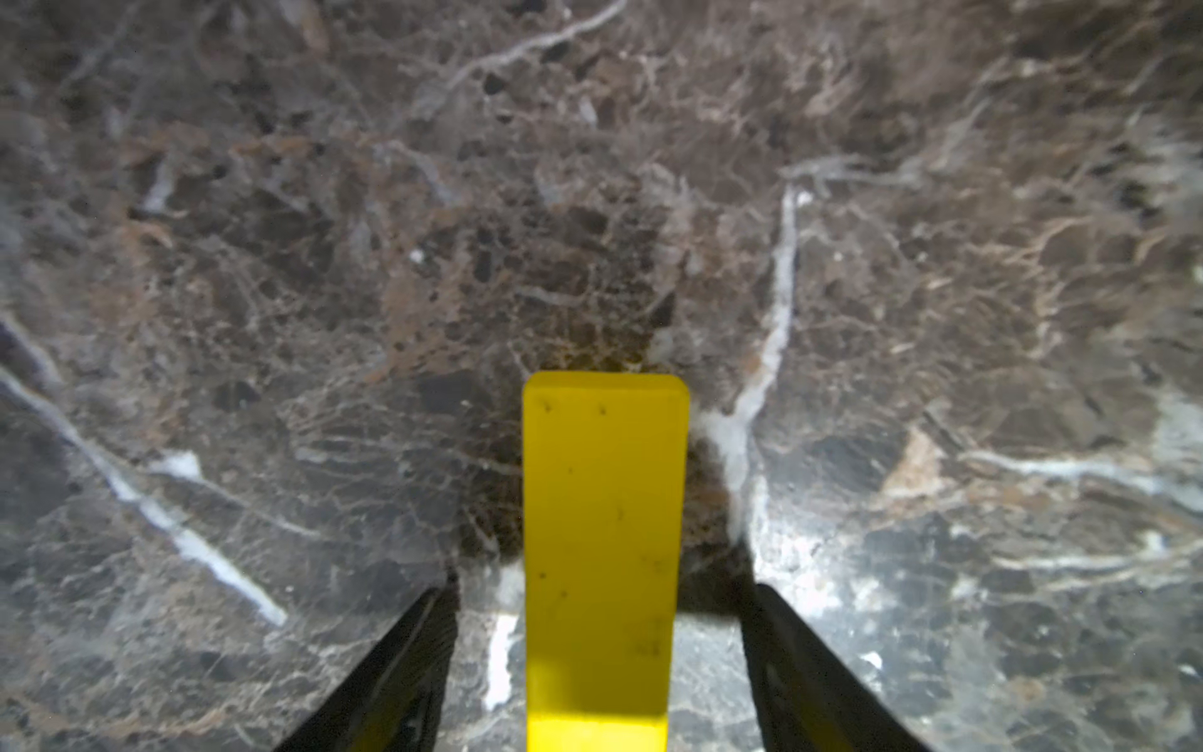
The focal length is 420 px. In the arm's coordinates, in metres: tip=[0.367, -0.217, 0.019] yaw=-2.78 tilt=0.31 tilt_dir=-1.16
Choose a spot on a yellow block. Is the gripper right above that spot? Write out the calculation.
Yellow block: at (603, 424)
Where the gripper would land: (591, 603)
Offset right in the image ≈ 0.003 m
Offset up in the image ≈ 0.044 m
Image right, in the arm's axes = (cos(yaw), sin(yaw)) = (cos(-2.78), sin(-2.78)) = (-0.935, -0.354)
Image up, in the arm's axes = (-sin(yaw), cos(yaw)) = (0.354, -0.935)
Move = offset right · image right + offset up · image up = 0.003 · (-0.935, -0.354) + 0.044 · (0.354, -0.935) = (0.013, -0.042) m
Goal = tip + move = (0.367, -0.217) + (0.013, -0.042) = (0.380, -0.259) m
Distance to move = √(0.013² + (-0.042)²) = 0.044 m
Lined up (within 0.02 m)? 0.044 ≥ 0.02, so no
